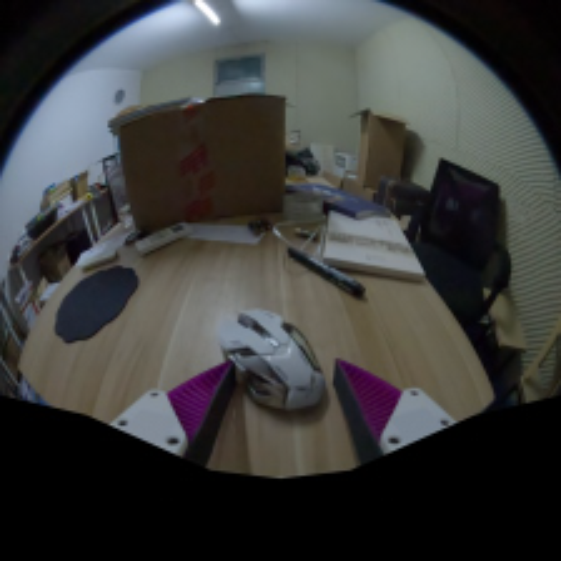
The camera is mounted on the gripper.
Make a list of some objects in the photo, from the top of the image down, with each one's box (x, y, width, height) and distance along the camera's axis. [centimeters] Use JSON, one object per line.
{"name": "cardboard box", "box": [118, 95, 168, 138], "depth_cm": 43.0}
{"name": "cardboard box", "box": [353, 110, 53, 80], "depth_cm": 152.1}
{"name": "cardboard box", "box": [341, 175, 35, 25], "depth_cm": 214.0}
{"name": "blue book", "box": [286, 183, 105, 37], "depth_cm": 55.1}
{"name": "white book", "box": [323, 210, 103, 70], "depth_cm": 37.5}
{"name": "white remote control", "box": [135, 223, 58, 32], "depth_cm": 43.4}
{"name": "white paper sheet", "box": [188, 223, 75, 22], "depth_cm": 46.4}
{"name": "black pen", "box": [288, 248, 78, 50], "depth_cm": 29.9}

